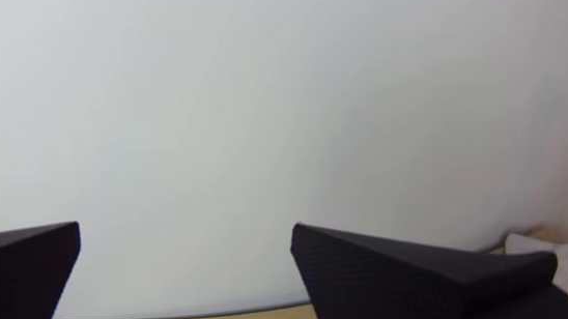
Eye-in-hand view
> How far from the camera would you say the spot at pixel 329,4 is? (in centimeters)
44.4 cm
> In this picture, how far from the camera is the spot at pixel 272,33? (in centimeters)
44.2 cm
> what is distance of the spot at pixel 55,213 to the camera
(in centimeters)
47.1 cm
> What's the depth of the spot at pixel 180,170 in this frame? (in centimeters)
49.1 cm
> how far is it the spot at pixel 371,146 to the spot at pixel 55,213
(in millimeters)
506 mm
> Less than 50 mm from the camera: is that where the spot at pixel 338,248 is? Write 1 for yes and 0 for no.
0
